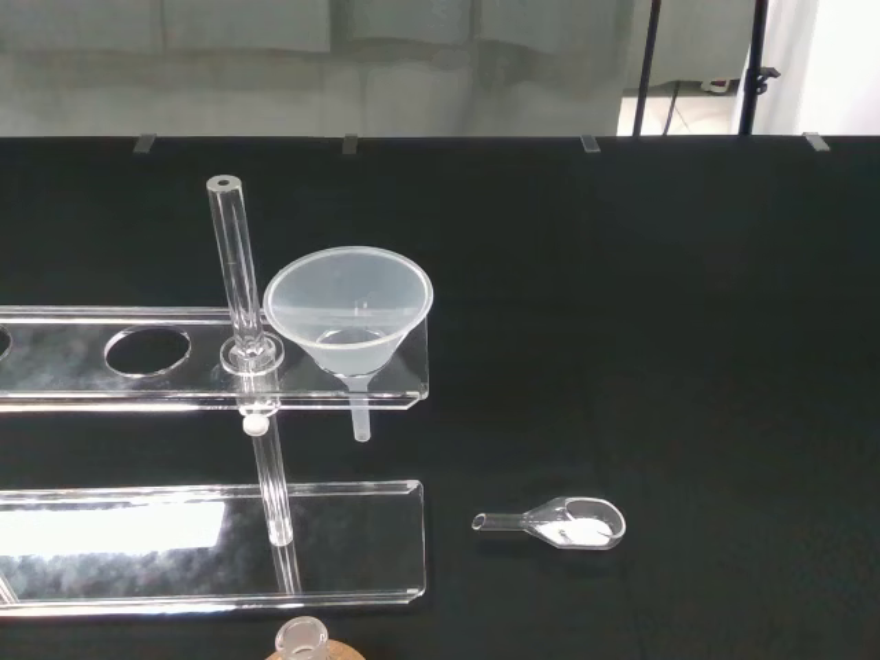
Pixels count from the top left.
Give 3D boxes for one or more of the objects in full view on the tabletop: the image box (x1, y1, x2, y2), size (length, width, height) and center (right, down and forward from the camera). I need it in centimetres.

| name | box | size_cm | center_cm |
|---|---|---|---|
| clear glass scoop | [472, 496, 626, 550] | [10.2, 2.9, 1.9] | [7.7, 13.8, 58.6] |

